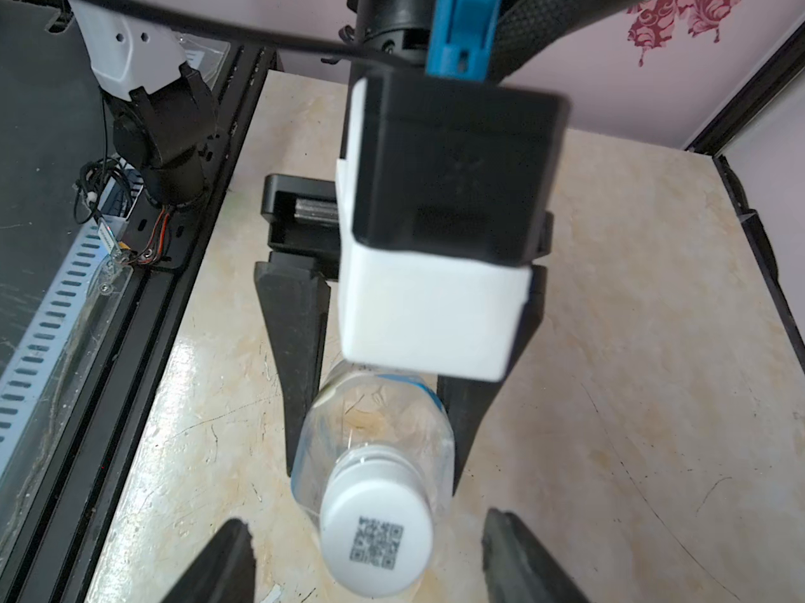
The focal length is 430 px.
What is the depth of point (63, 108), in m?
0.541
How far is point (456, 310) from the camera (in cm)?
7.0
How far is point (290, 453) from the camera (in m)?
0.161
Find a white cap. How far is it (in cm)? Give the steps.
Location: (377, 525)
Edges: (320, 521), (432, 521)
Size in pixels = 432 - 320 = 112 px
True size: about 2.8 cm
Depth = focal length * true size / size in pixels = 430 * 2.8 / 112 = 10.8 cm
